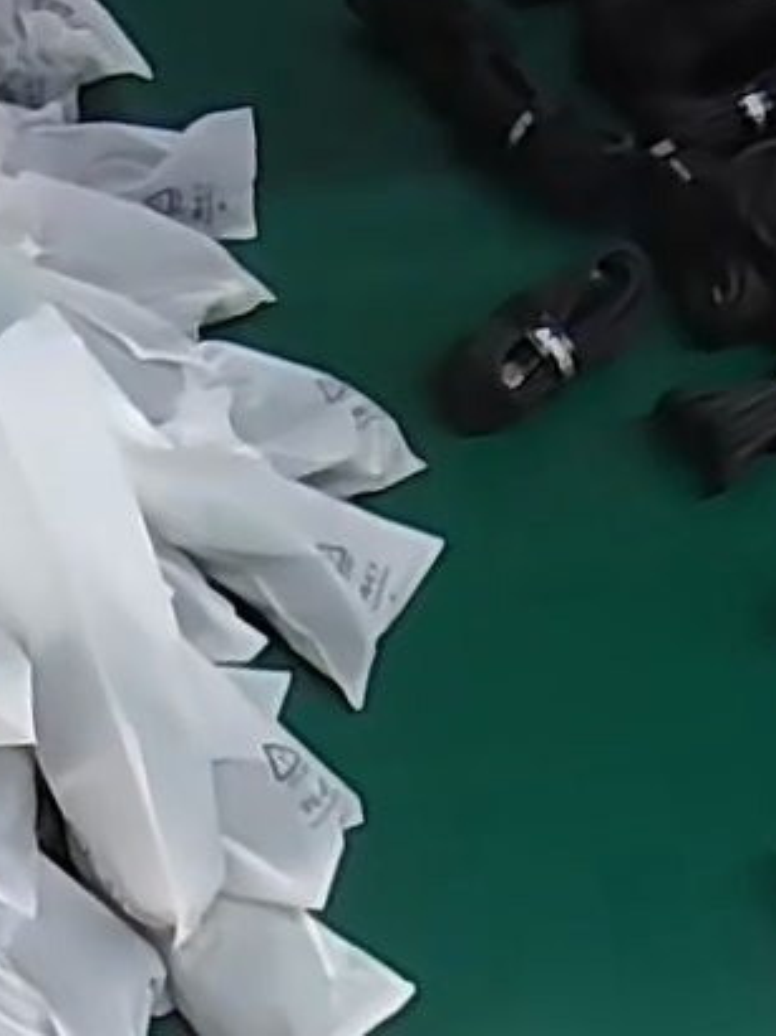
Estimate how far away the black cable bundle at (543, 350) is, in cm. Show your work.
Opposite edges: (440, 412), (648, 261)
True size ≈ 8.7 cm
Apparent size = √((648 − 440)² + (412 − 261)²) = 257 px
Focal length ≈ 1550 px
Depth = focal length × true size / apparent size = 1550 × 8.7 / 257 = 52.5 cm
